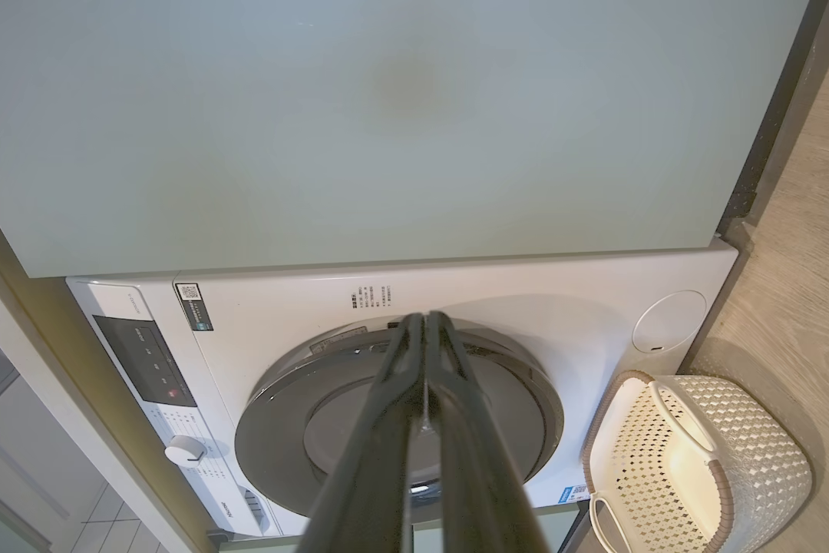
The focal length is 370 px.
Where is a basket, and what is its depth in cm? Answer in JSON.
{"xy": [698, 475], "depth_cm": 55.4}
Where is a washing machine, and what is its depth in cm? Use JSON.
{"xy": [248, 348], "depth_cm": 42.9}
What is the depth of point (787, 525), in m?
0.410
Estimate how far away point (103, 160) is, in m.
0.305
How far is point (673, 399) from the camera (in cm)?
44.0
